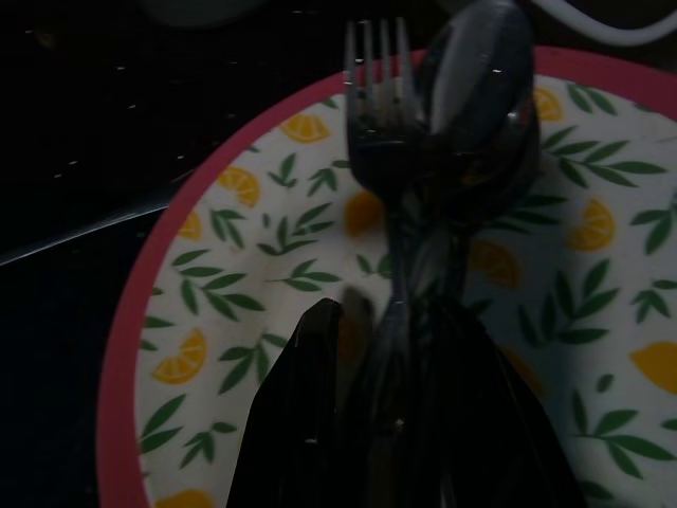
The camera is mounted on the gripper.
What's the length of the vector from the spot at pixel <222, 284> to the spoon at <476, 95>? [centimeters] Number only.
9.8
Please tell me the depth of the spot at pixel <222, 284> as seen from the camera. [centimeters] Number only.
14.8
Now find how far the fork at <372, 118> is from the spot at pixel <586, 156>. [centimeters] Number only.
7.9
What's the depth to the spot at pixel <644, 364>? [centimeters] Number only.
11.7
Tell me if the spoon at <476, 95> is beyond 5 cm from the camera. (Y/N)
Y
